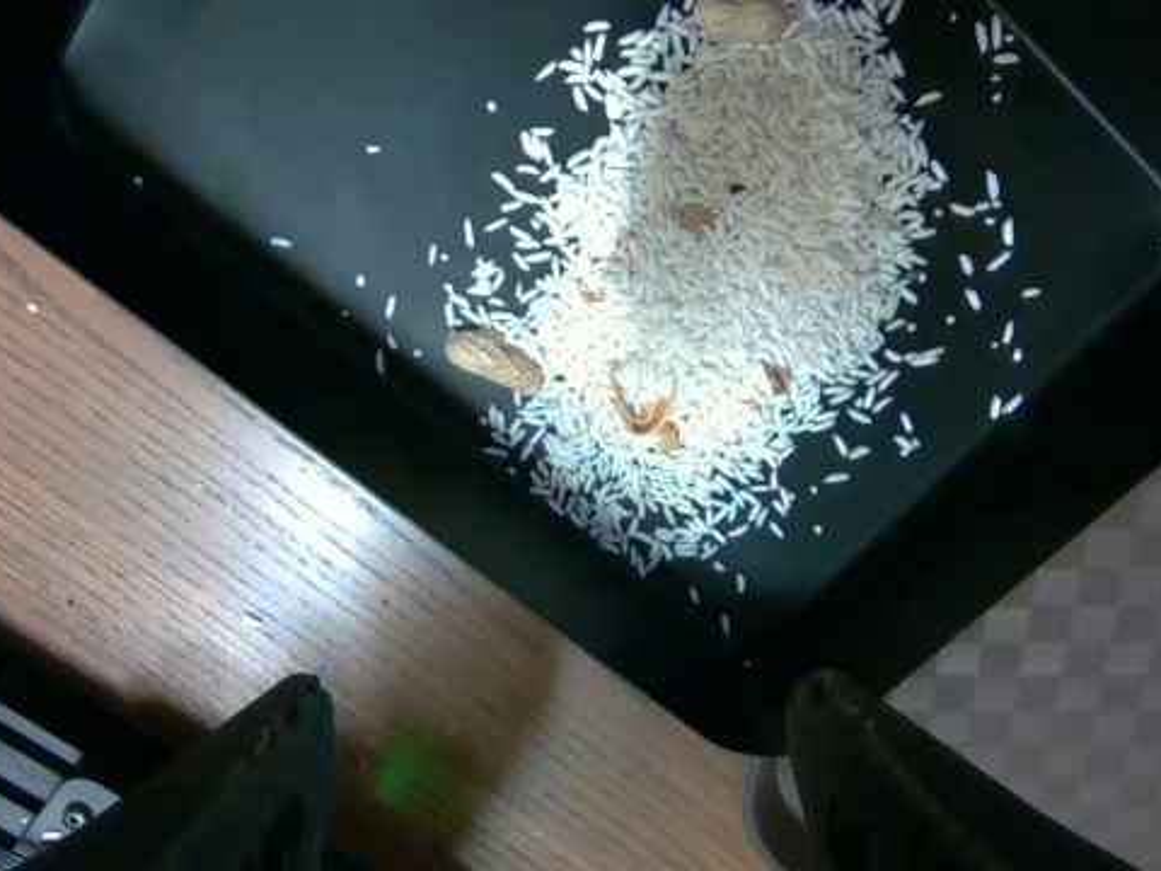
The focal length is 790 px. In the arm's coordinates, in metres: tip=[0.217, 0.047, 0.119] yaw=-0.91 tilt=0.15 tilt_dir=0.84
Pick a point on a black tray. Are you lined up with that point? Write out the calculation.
Black tray: at (1147, 141)
Where the gripper would land: (564, 415)
Offset right in the image ≈ 0.138 m
Offset up in the image ≈ 0.073 m
Image right, in the arm's axes = (cos(yaw), sin(yaw)) = (cos(-0.91), sin(-0.91)) = (0.614, -0.790)
Image up, in the arm's axes = (-sin(yaw), cos(yaw)) = (0.790, 0.614)
Move = offset right · image right + offset up · image up = 0.138 · (0.614, -0.790) + 0.073 · (0.790, 0.614) = (0.142, -0.064) m
Goal = tip + move = (0.217, 0.047) + (0.142, -0.064) = (0.359, -0.017) m
Distance to move = √(0.142² + (-0.064)²) = 0.156 m
Lined up (within 0.02 m)? 0.156 ≥ 0.02, so no
